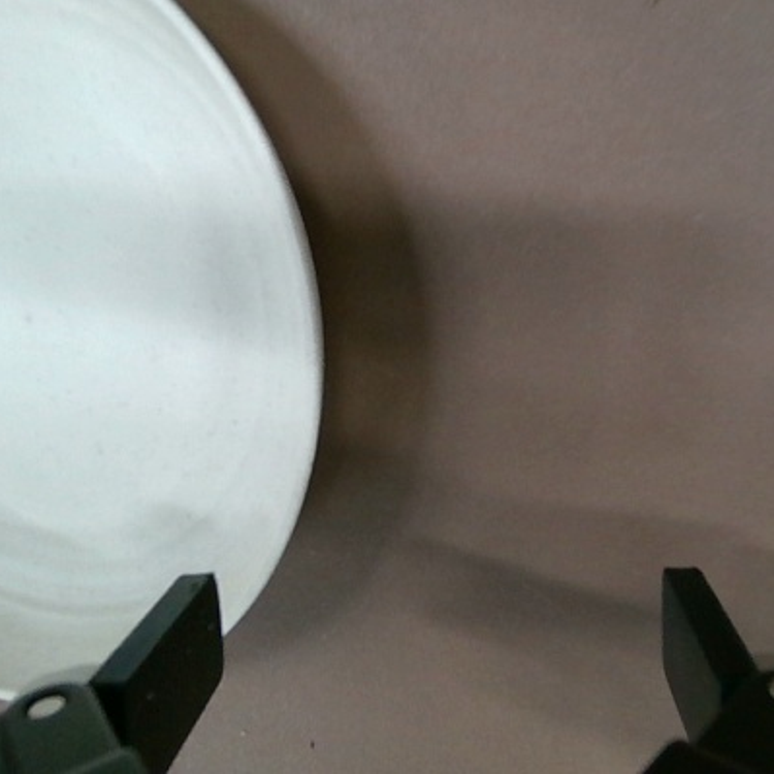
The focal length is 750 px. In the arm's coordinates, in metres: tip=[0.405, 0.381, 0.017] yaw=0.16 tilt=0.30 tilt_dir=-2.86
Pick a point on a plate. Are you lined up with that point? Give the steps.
Plate: pixel (59, 309)
Where the gripper would land: (468, 547)
Gap right in the image ≈ -0.114 m
Gap up in the image ≈ 0.056 m
Image right, in the arm's axes = (cos(yaw), sin(yaw)) = (cos(0.16), sin(0.16)) = (0.987, 0.159)
Image up, in the arm's axes = (-sin(yaw), cos(yaw)) = (-0.159, 0.987)
Move = gap right · image right + gap up · image up = -0.114 · (0.987, 0.159) + 0.056 · (-0.159, 0.987) = (-0.121, 0.037) m
Goal = tip + move = (0.405, 0.381) + (-0.121, 0.037) = (0.284, 0.418) m
Length of the move = √((-0.121)² + 0.037²) = 0.127 m
Lined up (within 0.02 m)? 0.127 ≥ 0.02, so no
